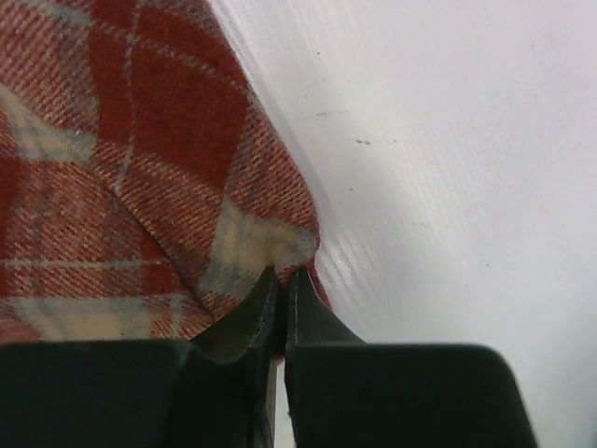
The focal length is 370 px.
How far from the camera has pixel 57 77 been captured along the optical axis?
0.117 meters

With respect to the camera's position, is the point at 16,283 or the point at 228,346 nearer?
the point at 228,346

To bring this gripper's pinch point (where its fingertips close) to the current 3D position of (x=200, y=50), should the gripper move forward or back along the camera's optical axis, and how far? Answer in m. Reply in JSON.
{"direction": "back", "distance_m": 0.026}

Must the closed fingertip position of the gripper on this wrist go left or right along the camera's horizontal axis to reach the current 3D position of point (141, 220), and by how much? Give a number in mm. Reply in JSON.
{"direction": "left", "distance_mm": 52}

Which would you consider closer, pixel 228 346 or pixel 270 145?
pixel 228 346

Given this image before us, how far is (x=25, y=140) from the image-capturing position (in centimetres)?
12.0

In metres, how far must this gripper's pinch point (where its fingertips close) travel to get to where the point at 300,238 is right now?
0.017

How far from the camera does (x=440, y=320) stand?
0.173m

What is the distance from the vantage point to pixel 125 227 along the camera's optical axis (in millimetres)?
132

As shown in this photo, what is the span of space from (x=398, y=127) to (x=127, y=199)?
10.7 centimetres

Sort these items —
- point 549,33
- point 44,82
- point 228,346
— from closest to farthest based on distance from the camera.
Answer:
point 228,346, point 44,82, point 549,33

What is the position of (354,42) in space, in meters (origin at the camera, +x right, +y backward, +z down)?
(0.020, -0.139, -0.070)

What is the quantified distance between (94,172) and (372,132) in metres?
0.104

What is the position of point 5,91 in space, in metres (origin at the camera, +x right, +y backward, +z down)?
(-0.093, -0.115, -0.043)

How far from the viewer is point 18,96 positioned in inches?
4.58

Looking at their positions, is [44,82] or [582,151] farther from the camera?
[582,151]

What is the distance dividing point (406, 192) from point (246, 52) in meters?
0.084

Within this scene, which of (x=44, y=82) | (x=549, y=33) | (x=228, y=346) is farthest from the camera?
(x=549, y=33)

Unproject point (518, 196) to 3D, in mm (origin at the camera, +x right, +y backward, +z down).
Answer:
(96, -162, -13)

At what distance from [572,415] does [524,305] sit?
0.246 feet

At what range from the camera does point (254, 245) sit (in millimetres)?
142

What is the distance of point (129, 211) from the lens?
0.429 feet

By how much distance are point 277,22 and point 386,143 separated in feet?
0.202

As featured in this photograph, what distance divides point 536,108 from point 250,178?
12.3 cm

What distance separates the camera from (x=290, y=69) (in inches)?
5.47

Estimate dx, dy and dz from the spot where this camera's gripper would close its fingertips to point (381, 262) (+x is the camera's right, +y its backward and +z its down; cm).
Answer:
(4.1, -1.3, -0.3)

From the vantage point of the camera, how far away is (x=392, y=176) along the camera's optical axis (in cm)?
15.4
